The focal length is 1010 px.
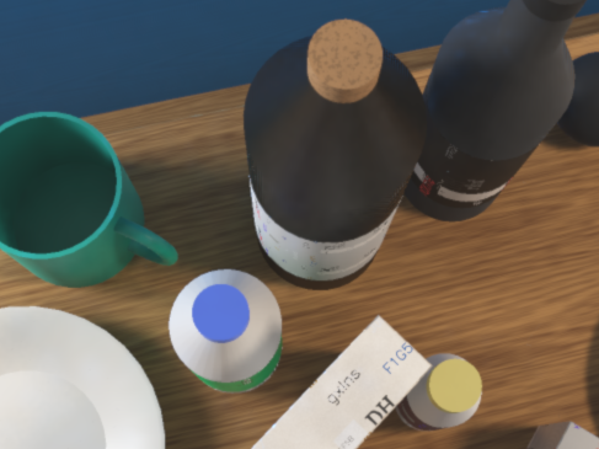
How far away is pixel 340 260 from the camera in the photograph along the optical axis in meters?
0.597

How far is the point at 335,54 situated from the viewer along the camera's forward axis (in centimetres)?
40.5

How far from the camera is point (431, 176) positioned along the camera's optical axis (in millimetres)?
635

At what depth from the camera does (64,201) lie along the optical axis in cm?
70.6

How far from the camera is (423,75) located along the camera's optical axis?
0.736m

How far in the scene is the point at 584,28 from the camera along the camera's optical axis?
151.7cm

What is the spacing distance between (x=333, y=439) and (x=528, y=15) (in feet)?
0.731

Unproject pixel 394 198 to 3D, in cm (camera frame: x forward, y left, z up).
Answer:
(50.3, -4.8, 1.3)

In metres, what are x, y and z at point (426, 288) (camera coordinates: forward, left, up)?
(0.699, -0.089, -0.045)

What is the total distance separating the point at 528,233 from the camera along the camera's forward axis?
710mm

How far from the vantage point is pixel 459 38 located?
523 millimetres

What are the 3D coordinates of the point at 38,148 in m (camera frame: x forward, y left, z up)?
(0.669, 0.169, 0.050)

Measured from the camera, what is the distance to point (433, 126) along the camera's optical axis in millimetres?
572
